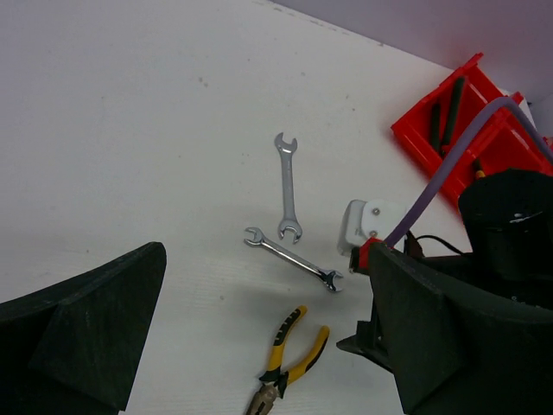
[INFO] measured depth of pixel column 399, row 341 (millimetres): 112
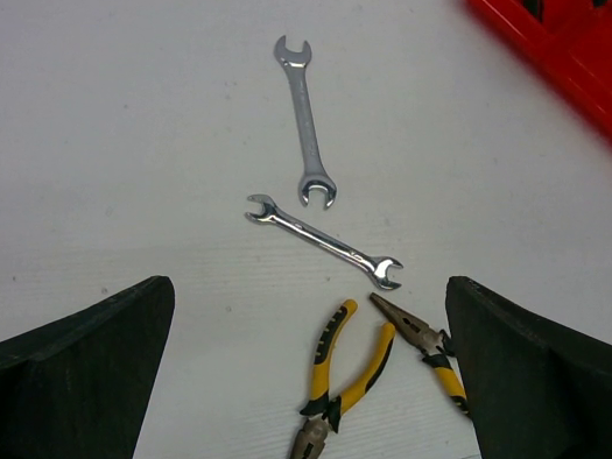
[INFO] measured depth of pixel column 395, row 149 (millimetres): 427
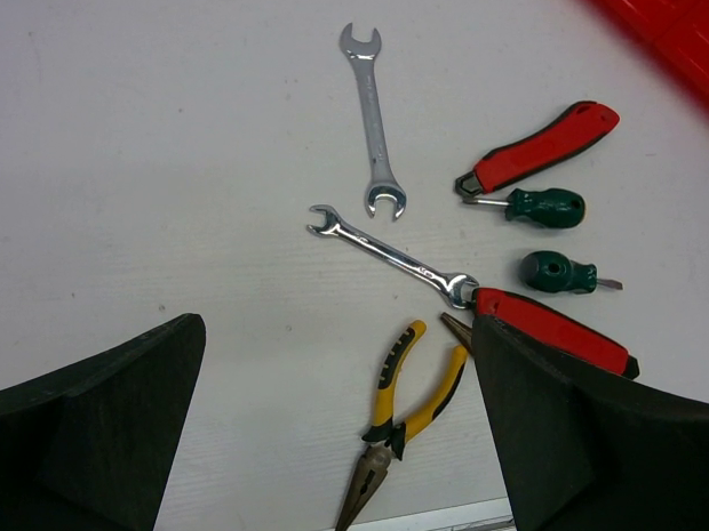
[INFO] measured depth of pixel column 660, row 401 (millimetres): 73
